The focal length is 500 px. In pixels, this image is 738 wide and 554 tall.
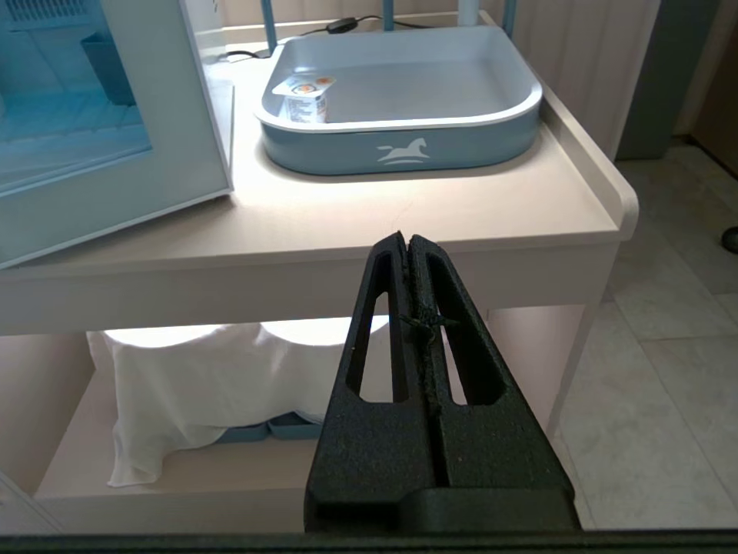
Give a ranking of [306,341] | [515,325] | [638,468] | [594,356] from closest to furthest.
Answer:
[306,341] < [515,325] < [638,468] < [594,356]

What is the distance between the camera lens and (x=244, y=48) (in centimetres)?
92.7

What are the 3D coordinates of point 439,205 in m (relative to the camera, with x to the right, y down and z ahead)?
(0.070, -0.073, 0.506)

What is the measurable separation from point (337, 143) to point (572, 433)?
1.07 metres

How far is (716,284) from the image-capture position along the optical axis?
1610mm

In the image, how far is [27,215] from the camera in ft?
1.43

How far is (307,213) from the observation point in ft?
1.66

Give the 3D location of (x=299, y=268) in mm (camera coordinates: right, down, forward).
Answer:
(-67, -8, 474)

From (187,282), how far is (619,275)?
4.975 ft

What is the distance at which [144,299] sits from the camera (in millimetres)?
501

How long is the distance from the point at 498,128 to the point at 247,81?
442 mm

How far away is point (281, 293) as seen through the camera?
49.7 cm

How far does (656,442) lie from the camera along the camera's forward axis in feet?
4.12

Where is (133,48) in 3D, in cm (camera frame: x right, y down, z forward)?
(-19.3, -18.6, 40.3)

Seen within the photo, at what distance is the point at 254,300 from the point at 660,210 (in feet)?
6.02

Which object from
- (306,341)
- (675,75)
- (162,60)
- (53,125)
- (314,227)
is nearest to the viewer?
(162,60)

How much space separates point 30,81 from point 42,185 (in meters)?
0.31

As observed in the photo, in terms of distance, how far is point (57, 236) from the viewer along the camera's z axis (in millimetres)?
459

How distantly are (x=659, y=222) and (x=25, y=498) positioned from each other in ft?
6.52

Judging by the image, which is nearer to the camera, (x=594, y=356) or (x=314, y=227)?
(x=314, y=227)

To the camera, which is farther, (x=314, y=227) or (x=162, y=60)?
(x=314, y=227)

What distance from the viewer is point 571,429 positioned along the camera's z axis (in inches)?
50.42

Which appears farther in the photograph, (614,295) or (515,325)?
(614,295)
